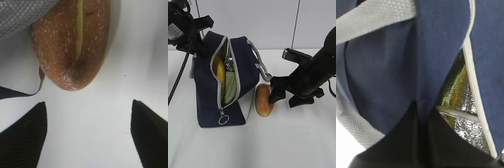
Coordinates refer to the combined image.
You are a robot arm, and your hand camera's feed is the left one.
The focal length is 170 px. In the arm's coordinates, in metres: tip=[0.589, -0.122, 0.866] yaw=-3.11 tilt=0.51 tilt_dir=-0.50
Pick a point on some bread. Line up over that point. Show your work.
Bread: pixel (72, 42)
Where the gripper would land: (115, 90)
Offset right in the image ≈ -0.019 m
Offset up in the image ≈ 0.050 m
Image right, in the arm's axes = (cos(yaw), sin(yaw)) = (cos(-3.11), sin(-3.11)) = (-1.000, -0.032)
Image up, in the arm's axes = (-sin(yaw), cos(yaw)) = (0.032, -1.000)
Move = offset right × image right + offset up × image up = -0.019 × (-1.000, -0.032) + 0.050 × (0.032, -1.000) = (0.021, -0.049) m
Target = tip + move = (0.589, -0.122) + (0.021, -0.049) = (0.610, -0.171) m
Distance to move = √(0.021² + (-0.049)²) = 0.053 m
Already lined up (within 0.02 m)? 0.053 ≥ 0.02, so no
